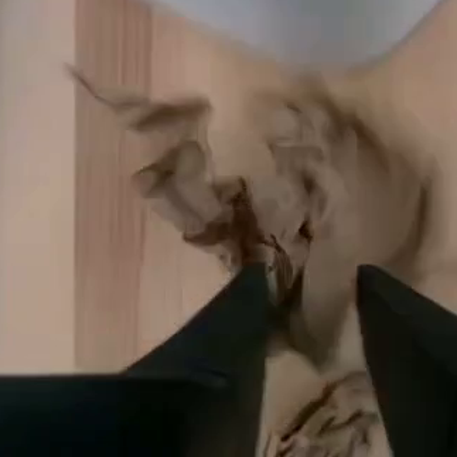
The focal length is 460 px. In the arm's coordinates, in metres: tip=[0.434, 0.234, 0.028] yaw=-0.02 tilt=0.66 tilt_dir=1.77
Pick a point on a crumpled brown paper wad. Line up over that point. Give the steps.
Crumpled brown paper wad: pixel (290, 190)
Where the gripper would land: (325, 293)
Error right in the picture ≈ -0.009 m
Error up in the picture ≈ 0.028 m
Picture right, in the arm's axes = (cos(yaw), sin(yaw)) = (cos(-0.02), sin(-0.02)) = (1.000, -0.020)
Picture up, in the arm's axes = (-sin(yaw), cos(yaw)) = (0.020, 1.000)
Move = error right × picture right + error up × picture up = -0.009 × (1.000, -0.020) + 0.028 × (0.020, 1.000) = (-0.008, 0.028) m
New position = tip + move = (0.434, 0.234) + (-0.008, 0.028) = (0.426, 0.262) m
Distance to move = √((-0.008)² + 0.028²) = 0.029 m
Lined up before moving (within 0.02 m)? 0.029 ≥ 0.02, so no
